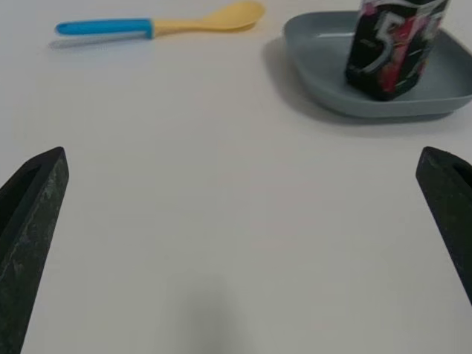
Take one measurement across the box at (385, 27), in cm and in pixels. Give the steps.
Physical span ≈ 5.1 cm
Edge pixels: (359, 18), (432, 45)
Span in the image = √((432 − 359)² + (45 − 18)²) = 78 px
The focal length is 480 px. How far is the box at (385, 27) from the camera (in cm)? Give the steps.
Depth = focal length × physical span / span in the image = 480 × 5.1 / 78 = 31.4 cm
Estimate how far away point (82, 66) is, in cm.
36.5
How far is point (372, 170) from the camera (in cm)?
28.5
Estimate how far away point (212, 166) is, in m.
0.283
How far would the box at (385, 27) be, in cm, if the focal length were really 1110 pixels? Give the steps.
Depth = focal length × physical span / span in the image = 1110 × 5.1 / 78 = 72.6 cm
